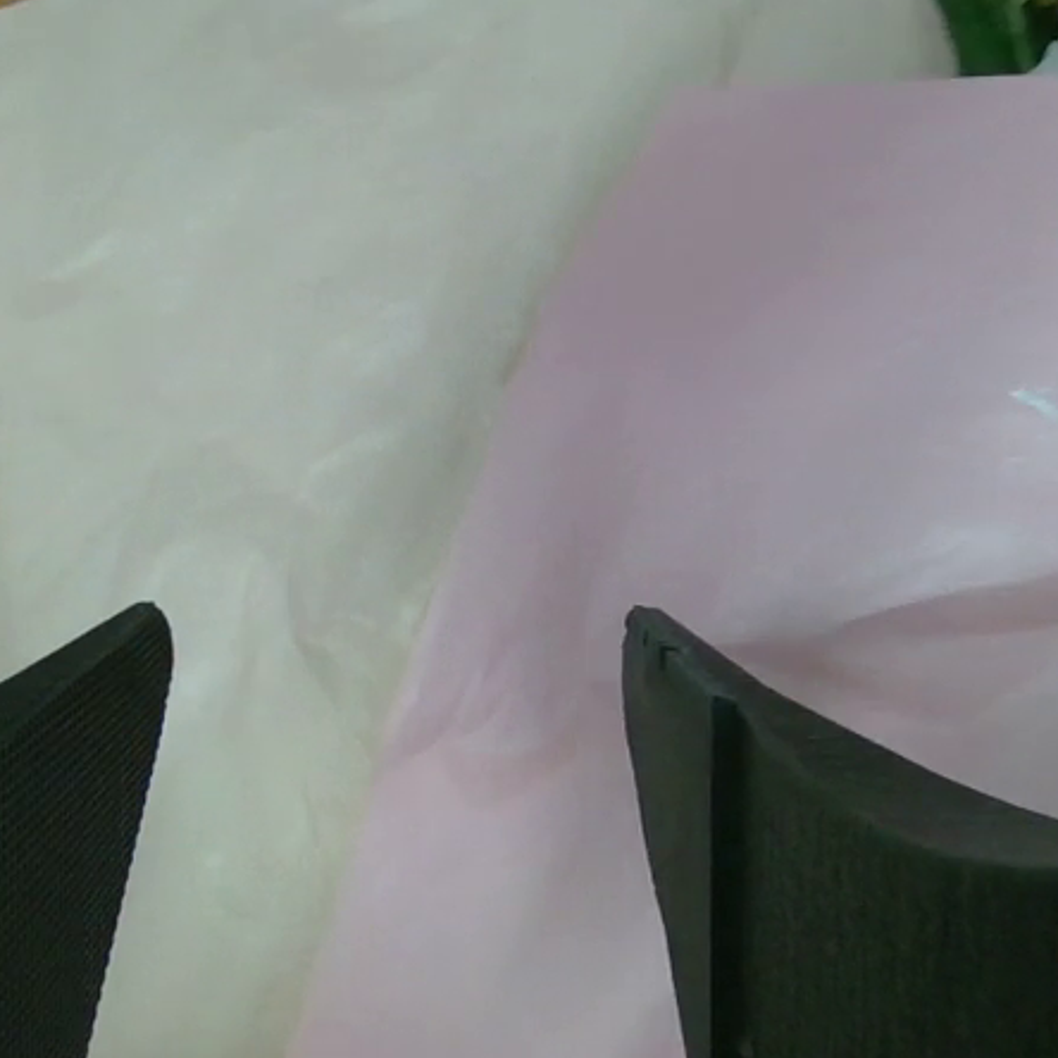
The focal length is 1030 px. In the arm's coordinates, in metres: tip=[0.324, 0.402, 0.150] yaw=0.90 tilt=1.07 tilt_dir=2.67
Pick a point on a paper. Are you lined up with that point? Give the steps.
Paper: at (982, 403)
Going straight down, the gripper lands at: (557, 649)
Offset right in the image ~ 0.088 m
Offset up in the image ~ 0.042 m
Image right, in the arm's axes = (cos(yaw), sin(yaw)) = (cos(0.90), sin(0.90)) = (0.622, 0.783)
Image up, in the arm's axes = (-sin(yaw), cos(yaw)) = (-0.783, 0.622)
Move = offset right * image right + offset up * image up = 0.088 * (0.622, 0.783) + 0.042 * (-0.783, 0.622) = (0.022, 0.095) m
Target = tip + move = (0.324, 0.402) + (0.022, 0.095) = (0.346, 0.497) m
Length of the move = sqrt(0.022**2 + 0.095**2) = 0.098 m
Lined up (within 0.02 m)? 0.098 >= 0.02, so no
